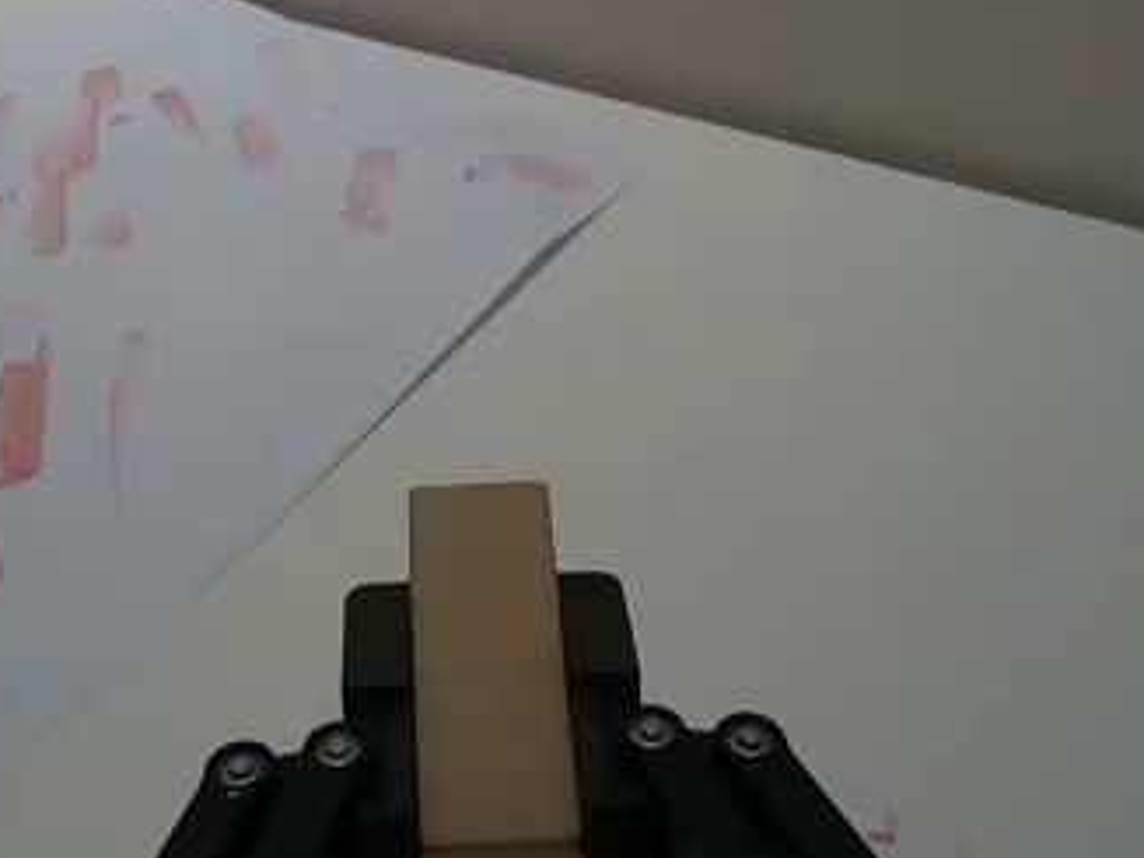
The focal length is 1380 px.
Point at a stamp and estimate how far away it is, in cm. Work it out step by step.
Location: (484, 653)
Endpoints: (412, 696), (573, 689)
Size in the image = sqrt((573 - 412)^2 + (696 - 689)^2) = 161 px
Real size: about 1.8 cm
Depth = focal length * real size / size in the image = 1380 * 1.8 / 161 = 15.4 cm
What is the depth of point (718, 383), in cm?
37.0
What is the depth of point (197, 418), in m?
0.356
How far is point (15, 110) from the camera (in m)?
0.456
